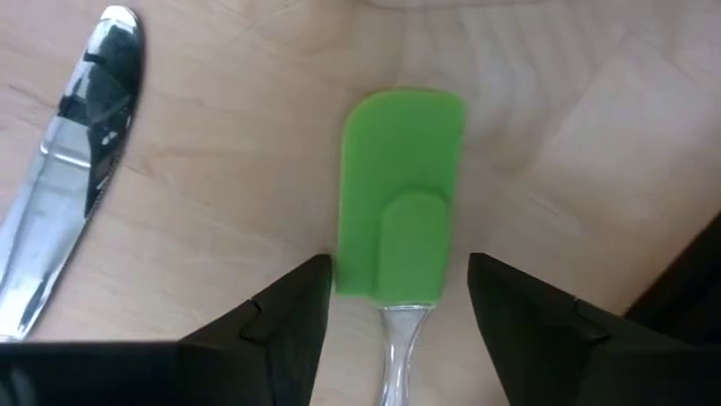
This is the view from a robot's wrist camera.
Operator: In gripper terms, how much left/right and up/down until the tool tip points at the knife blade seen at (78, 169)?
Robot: Needs 8.3cm to the left and 3.2cm up to point at the knife blade seen at (78, 169).
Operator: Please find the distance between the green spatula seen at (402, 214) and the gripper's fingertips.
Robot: roughly 1.9cm
